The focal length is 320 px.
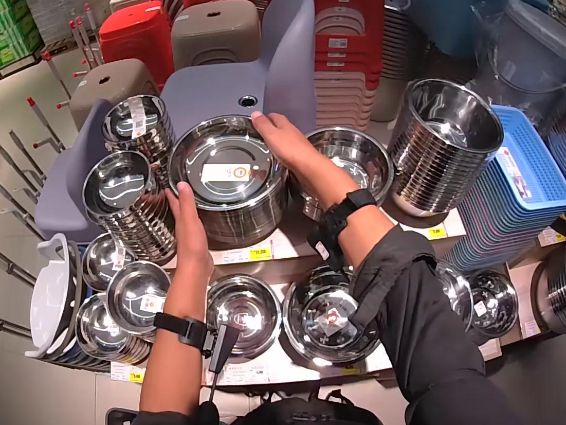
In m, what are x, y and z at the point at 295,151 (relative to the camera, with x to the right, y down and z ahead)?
(0.017, -0.080, 0.413)

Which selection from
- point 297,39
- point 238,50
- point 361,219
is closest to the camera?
point 361,219

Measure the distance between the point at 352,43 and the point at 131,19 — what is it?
0.871 metres

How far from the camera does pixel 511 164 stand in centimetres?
56.2

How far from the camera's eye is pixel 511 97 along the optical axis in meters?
0.605

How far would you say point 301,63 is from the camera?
50.6cm

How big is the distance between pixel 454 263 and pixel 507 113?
1.270ft

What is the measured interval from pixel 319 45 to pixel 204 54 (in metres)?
0.339

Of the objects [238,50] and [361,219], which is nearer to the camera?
[361,219]

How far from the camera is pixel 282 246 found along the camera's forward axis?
0.574 meters

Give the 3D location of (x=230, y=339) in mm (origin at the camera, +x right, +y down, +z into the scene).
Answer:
(-70, 171, 396)

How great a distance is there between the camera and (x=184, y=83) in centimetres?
73.6

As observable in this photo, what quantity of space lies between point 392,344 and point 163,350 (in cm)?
27.0

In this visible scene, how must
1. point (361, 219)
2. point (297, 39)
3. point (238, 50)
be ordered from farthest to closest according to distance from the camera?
point (238, 50) > point (297, 39) > point (361, 219)

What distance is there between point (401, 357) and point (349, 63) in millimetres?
865

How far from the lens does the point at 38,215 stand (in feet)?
2.493

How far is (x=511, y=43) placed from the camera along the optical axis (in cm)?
54.4

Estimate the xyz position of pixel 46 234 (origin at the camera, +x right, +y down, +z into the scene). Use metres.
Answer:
(-0.710, 0.060, 0.751)

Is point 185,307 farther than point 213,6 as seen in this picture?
No

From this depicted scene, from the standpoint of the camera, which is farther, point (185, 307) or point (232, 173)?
point (232, 173)

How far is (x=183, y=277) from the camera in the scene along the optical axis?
393mm

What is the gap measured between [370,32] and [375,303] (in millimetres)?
806

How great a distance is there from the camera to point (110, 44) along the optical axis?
0.973 m
